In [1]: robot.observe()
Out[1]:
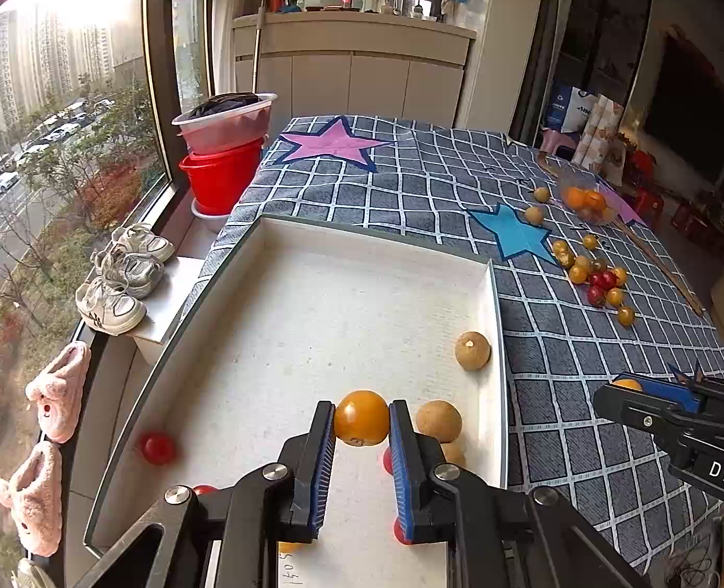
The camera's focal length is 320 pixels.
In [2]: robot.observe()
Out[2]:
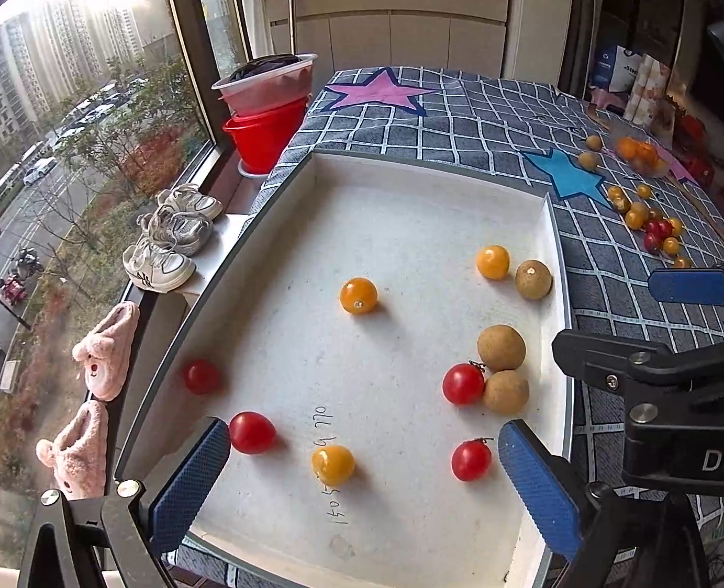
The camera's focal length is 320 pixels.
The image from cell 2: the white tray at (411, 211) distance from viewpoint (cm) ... 26.1
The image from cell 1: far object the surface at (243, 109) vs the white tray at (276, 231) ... surface at (243, 109)
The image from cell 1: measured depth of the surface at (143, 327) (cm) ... 64.7
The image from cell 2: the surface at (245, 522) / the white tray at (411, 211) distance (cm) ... 25.0
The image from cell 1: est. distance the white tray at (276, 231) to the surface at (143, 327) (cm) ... 58.8
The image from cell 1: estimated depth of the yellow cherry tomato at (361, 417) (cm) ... 10.9
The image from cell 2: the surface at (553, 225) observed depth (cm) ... 20.6
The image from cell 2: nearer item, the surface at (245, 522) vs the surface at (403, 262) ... surface at (245, 522)
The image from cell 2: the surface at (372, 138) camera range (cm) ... 34.6
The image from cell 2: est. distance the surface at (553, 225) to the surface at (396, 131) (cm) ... 22.6
